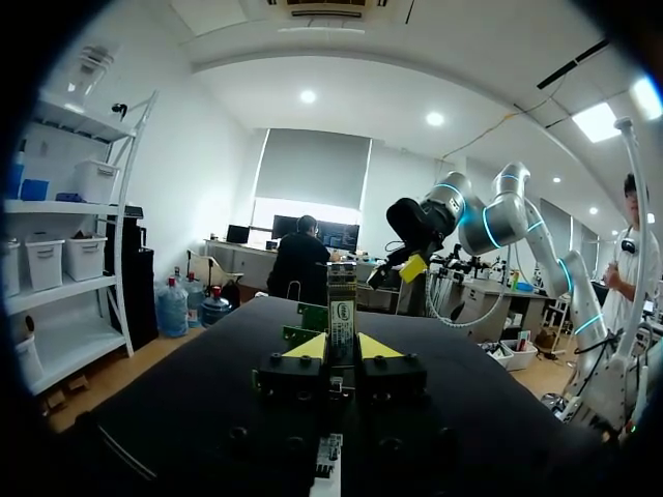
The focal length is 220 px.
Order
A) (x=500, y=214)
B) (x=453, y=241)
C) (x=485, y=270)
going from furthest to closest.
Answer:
(x=453, y=241) > (x=485, y=270) > (x=500, y=214)

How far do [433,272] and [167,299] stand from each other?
9.259 ft

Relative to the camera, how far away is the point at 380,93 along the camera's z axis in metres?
1.767

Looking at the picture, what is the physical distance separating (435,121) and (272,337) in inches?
104.51

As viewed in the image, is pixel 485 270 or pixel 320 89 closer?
pixel 320 89

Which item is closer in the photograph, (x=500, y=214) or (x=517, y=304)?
(x=500, y=214)

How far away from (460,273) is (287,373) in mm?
2380

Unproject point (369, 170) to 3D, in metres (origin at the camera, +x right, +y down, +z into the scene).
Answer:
(0.402, -1.214, 3.016)

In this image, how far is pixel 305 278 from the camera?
6.546 ft

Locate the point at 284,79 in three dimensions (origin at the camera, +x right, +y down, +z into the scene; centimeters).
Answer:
(-58.4, -177.2, 163.8)

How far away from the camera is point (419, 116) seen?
2.034 m

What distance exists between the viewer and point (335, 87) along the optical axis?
5.802ft

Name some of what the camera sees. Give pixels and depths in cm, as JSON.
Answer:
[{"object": "silver optical module", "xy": [342, 304], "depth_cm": 11.5}]

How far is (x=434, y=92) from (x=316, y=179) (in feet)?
6.562

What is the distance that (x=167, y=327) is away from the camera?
4.181 feet

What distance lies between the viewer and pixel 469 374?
35.4cm

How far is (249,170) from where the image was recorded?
3.021 metres

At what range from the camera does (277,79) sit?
1.636 metres
